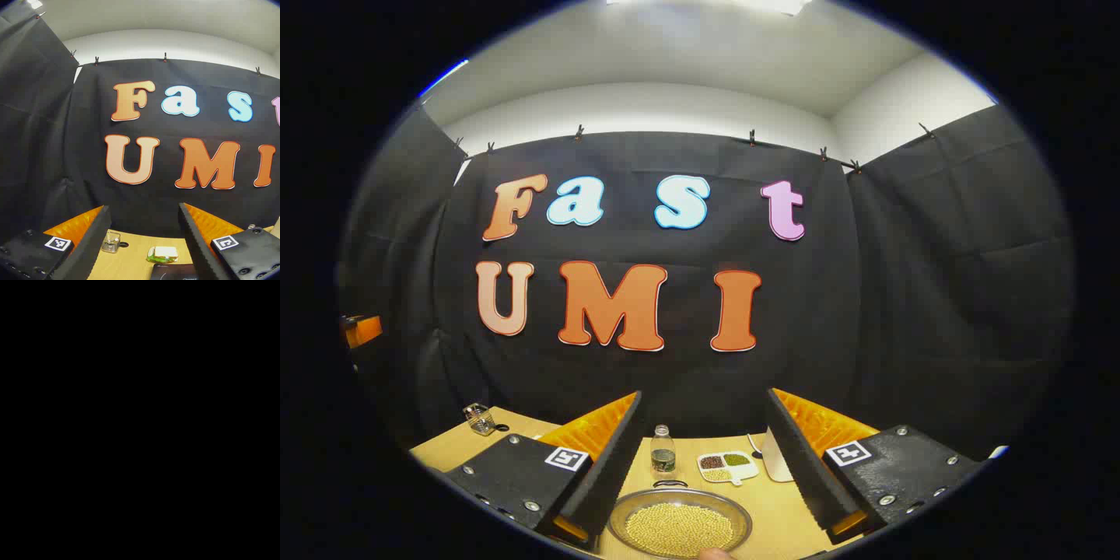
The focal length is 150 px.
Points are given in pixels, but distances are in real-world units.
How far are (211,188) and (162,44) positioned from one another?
4.385 feet

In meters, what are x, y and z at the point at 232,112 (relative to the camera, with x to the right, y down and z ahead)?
(0.562, -0.192, 0.739)

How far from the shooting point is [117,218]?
769 mm

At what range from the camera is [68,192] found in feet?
2.649

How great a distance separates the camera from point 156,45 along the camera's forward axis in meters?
1.031

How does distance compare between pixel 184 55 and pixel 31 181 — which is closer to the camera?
pixel 31 181

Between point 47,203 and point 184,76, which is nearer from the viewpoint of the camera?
point 47,203

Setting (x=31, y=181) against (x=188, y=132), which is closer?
(x=31, y=181)

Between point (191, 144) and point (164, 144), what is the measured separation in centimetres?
15.2

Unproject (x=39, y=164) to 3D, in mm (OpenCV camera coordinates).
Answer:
(-526, 148, 624)

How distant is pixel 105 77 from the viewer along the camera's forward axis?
3.313ft

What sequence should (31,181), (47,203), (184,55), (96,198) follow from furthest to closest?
(184,55)
(96,198)
(47,203)
(31,181)

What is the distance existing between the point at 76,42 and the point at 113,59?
0.840 meters

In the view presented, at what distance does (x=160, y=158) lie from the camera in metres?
0.789

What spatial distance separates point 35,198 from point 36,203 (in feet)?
0.120

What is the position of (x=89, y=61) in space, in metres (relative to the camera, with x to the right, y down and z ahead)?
(-0.475, -0.832, 1.110)

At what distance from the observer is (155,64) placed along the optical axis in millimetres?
946

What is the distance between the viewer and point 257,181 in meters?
0.620

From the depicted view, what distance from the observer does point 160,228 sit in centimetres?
70.1

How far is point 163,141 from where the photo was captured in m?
0.806

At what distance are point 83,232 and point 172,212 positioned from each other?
765 millimetres

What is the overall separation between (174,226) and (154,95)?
0.925 meters

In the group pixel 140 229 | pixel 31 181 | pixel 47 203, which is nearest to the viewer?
pixel 31 181
